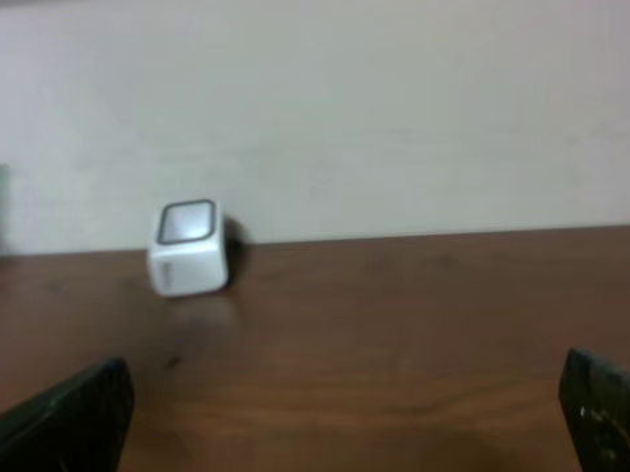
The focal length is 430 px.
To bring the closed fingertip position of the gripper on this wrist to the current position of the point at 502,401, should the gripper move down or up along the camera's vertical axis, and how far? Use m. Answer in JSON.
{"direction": "down", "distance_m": 0.099}

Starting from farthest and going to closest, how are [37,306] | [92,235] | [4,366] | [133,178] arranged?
[92,235] → [133,178] → [37,306] → [4,366]

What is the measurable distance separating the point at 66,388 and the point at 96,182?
64.9 cm

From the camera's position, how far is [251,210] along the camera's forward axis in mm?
644

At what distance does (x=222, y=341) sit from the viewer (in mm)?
450

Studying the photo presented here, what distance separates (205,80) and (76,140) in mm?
217

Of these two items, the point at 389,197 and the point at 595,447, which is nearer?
the point at 595,447

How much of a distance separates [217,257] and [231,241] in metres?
0.147

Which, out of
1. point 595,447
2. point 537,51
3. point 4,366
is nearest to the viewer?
point 595,447

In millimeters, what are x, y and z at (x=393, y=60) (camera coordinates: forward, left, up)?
(532, -100, 222)

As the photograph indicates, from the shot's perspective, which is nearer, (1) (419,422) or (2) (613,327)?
(1) (419,422)

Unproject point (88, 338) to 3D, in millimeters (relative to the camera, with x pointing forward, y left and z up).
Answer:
(482, 249, -114)

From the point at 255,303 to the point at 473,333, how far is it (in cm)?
24.7

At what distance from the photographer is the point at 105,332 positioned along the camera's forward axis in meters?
0.489

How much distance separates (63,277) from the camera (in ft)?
2.072

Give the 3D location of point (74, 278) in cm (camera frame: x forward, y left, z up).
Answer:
(62.3, 34.2, -6.1)

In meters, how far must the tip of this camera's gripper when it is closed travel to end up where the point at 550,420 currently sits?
0.296

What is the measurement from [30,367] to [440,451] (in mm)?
407

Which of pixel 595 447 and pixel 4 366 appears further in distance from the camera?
pixel 4 366

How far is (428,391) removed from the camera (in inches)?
13.89

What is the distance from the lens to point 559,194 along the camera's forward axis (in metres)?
0.579

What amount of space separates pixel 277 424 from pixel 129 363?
0.599ft

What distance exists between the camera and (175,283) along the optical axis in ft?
1.747

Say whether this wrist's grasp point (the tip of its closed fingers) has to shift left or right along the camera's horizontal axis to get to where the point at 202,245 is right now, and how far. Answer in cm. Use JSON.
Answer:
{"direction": "left", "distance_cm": 14.1}

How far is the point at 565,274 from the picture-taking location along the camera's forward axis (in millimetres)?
488

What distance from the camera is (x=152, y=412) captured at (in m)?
0.371

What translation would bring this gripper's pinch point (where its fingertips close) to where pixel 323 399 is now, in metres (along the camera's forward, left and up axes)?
(0.265, -0.003, -0.104)
